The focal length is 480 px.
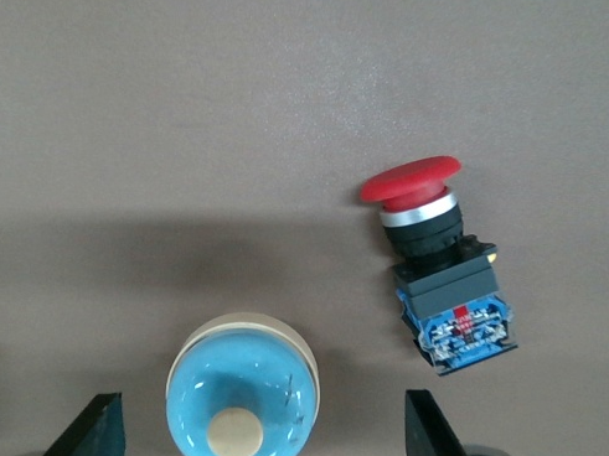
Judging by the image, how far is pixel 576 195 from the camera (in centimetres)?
20.3

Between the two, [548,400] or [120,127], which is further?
[548,400]

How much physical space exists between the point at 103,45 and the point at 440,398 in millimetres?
205

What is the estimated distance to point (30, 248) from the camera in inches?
7.77

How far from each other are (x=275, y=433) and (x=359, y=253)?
0.078 metres

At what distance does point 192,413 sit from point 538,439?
0.506 ft

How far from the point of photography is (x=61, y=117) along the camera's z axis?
191 millimetres

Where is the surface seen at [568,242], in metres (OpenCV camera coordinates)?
(0.112, 0.006, 0.205)

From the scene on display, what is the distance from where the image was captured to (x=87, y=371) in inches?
8.05

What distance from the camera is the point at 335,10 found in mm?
190

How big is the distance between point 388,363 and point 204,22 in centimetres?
16.1

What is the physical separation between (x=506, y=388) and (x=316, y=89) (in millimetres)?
153

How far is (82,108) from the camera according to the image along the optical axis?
7.53 inches

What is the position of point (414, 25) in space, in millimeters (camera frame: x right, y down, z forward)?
(44, -81, 192)

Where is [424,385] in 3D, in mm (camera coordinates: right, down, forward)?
(53, 69, 211)

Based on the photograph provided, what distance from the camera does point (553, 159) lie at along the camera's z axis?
20.1cm

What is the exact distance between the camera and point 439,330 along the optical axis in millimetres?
177

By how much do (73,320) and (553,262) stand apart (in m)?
0.206

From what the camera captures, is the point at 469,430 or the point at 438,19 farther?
the point at 469,430

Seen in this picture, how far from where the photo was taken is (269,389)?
17.3 cm
